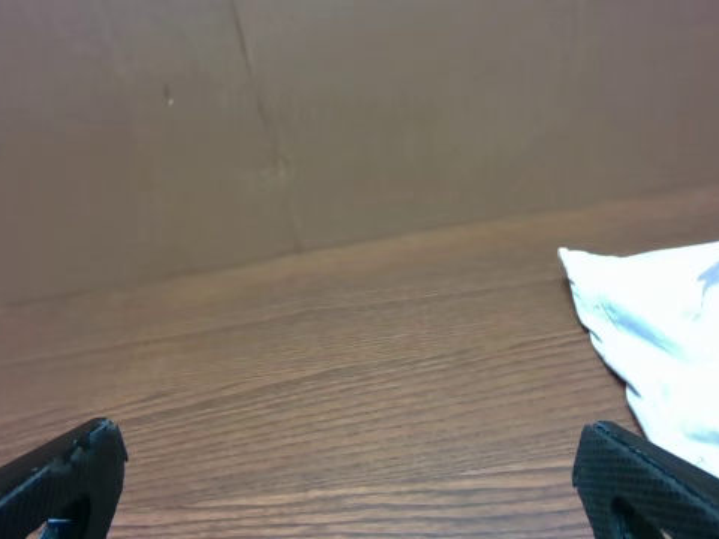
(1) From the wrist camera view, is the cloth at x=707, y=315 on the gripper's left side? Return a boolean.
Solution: False
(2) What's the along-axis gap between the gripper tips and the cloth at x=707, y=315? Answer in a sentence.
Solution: Counting only the direction the gripper points, the cloth at x=707, y=315 is ahead of the jaw tips by 24.0 centimeters.
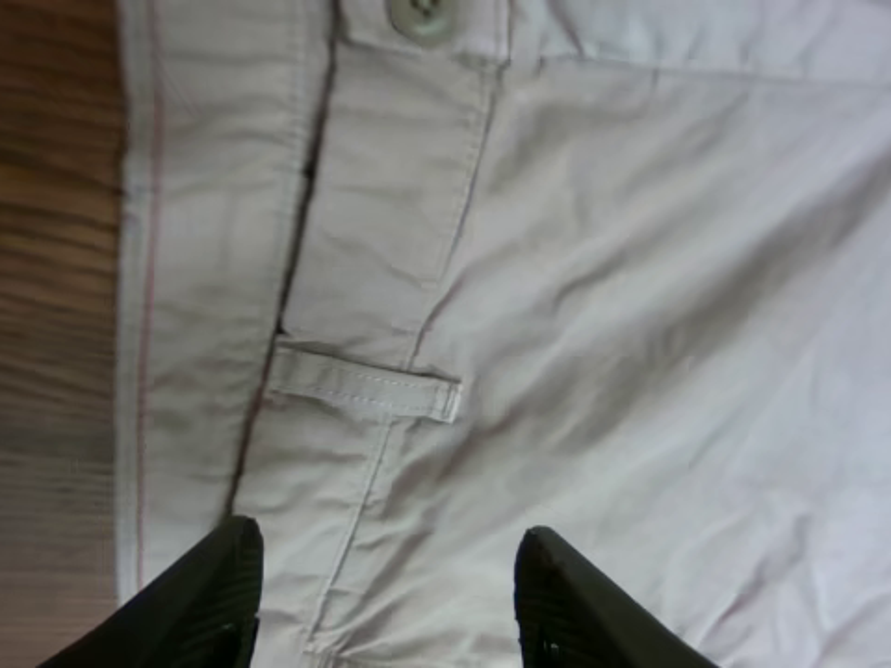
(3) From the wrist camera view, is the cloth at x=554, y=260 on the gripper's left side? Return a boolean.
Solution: False
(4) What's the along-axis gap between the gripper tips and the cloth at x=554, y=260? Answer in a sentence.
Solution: Counting only the direction the gripper points, the cloth at x=554, y=260 is ahead of the jaw tips by 10.3 centimeters.
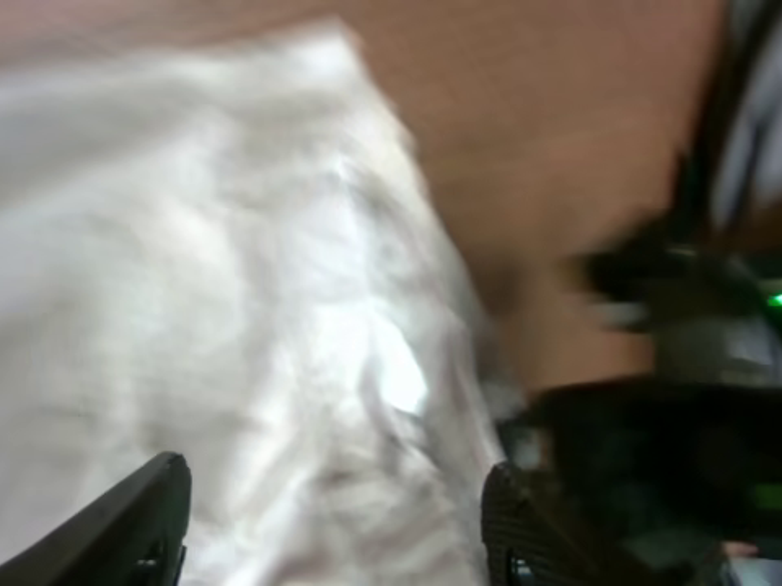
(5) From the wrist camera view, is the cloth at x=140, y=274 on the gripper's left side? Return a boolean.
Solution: True
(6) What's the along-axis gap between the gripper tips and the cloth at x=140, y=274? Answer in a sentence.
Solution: Counting only the direction the gripper points, the cloth at x=140, y=274 is ahead of the jaw tips by 13.2 centimeters.
